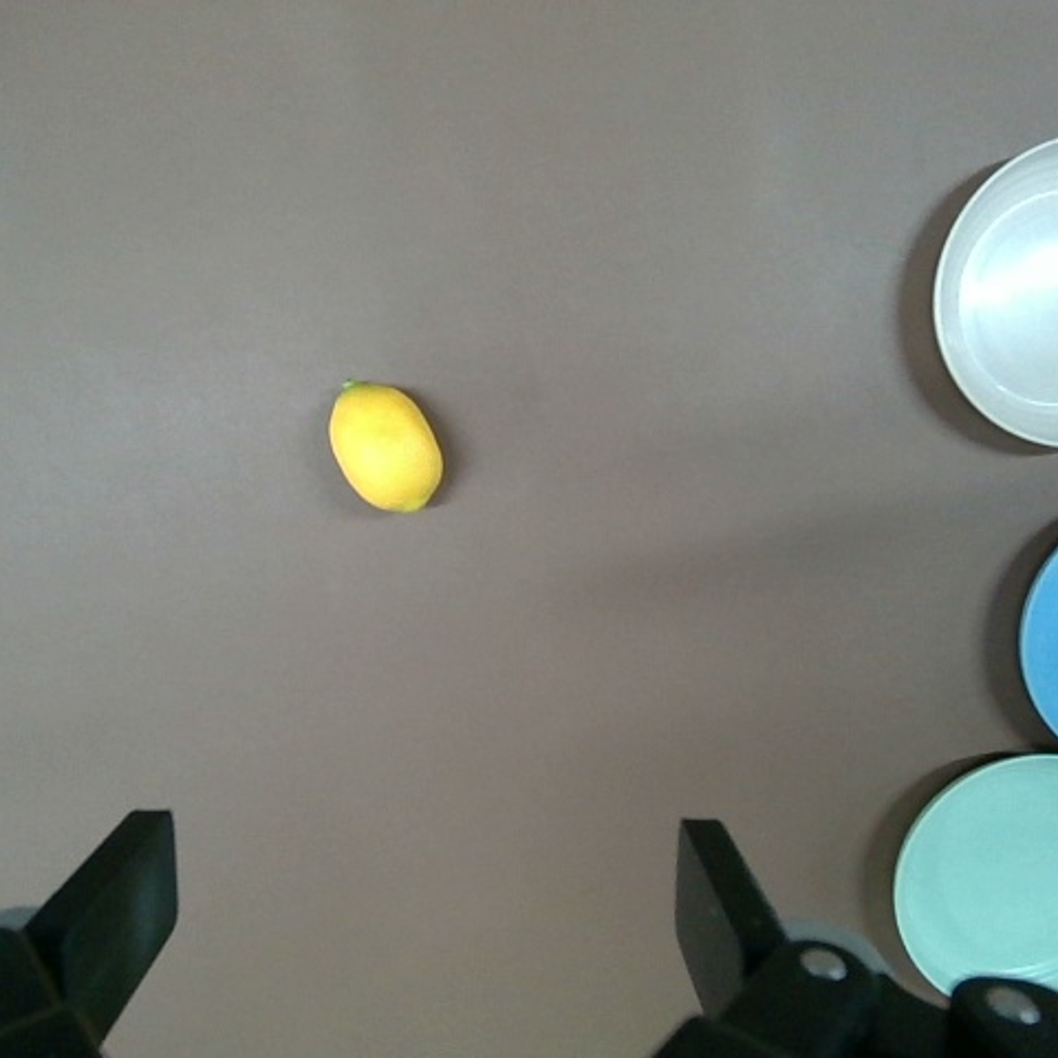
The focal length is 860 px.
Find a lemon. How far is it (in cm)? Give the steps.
Pixel: (382, 439)
Opposite edges: (352, 381), (417, 510)
Span in the image = sqrt((417 - 352)^2 + (510 - 381)^2) = 144 px
Real span: about 9.2 cm
Depth = focal length * real span / span in the image = 860 * 9.2 / 144 = 54.9 cm
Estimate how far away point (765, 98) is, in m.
0.555
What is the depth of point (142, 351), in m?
0.576
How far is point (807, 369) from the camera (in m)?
0.576
